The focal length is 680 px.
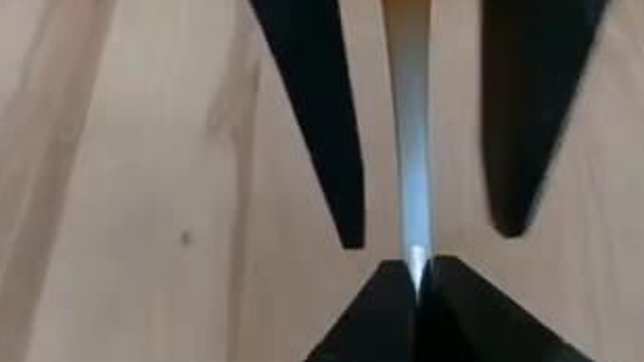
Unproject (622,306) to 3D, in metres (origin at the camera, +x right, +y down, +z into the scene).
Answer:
(0.071, 0.030, 0.157)

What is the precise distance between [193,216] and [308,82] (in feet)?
0.251

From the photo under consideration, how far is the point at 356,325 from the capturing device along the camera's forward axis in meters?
0.080

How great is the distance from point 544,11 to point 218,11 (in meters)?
0.129

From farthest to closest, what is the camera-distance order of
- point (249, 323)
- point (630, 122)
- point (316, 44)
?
point (630, 122) → point (249, 323) → point (316, 44)

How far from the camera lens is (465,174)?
6.96 inches

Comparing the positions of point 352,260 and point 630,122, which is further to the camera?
point 630,122

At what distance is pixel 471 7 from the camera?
20.9cm

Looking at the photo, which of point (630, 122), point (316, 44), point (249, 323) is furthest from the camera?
point (630, 122)

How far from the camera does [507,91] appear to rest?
10.7 cm

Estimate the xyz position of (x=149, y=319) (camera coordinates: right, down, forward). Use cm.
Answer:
(-3.9, 3.1, 15.6)

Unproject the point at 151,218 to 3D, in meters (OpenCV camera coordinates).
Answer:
(-0.042, 0.009, 0.170)

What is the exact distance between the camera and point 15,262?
0.535 ft

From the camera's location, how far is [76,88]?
0.191 m

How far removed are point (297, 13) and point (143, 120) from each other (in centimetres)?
9.9

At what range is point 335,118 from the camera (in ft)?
0.348

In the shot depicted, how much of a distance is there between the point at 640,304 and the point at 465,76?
0.078 m

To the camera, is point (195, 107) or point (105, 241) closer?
point (105, 241)

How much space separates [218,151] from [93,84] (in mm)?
44

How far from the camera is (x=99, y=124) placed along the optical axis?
18.5cm

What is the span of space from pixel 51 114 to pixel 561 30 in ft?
0.459

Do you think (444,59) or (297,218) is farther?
(444,59)

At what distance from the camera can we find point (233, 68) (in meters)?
0.195
